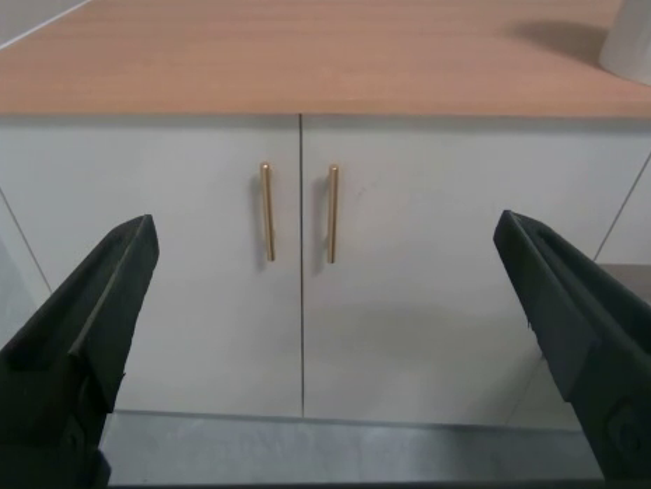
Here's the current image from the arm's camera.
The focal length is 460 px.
Query: Judging from the image, how far is the spot at pixel (492, 210) from the spot at pixel (511, 343)? I need it in mm. Number only.
Result: 271
Query: Depth of the spot at pixel (198, 59) from the viewer? I need it in mm. Number only.
Result: 558
Query: Is the gap between the camera and the spot at pixel (511, 343) smaller than 1000 millimetres? True or false?
Result: True.
Query: The spot at pixel (198, 59) from the spot at pixel (633, 272), distance? I need it in mm. Number only.
Result: 654
Query: Estimate the true distance between the spot at pixel (420, 353) and the spot at pixel (359, 177). I need it in mm. Number only.
Result: 354
